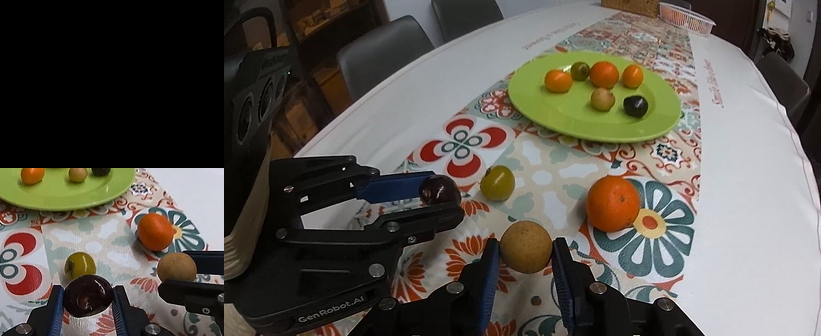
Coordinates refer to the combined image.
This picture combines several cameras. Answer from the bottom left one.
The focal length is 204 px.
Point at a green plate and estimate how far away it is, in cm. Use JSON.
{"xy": [110, 190], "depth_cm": 25.2}
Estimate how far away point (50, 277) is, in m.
0.184
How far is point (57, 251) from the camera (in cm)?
20.5
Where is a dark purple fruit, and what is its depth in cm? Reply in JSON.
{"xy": [88, 295], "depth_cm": 11.0}
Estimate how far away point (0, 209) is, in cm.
24.4
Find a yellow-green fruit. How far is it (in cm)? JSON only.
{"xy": [79, 265], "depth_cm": 16.7}
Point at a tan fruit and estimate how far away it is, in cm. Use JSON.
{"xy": [176, 267], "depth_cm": 12.9}
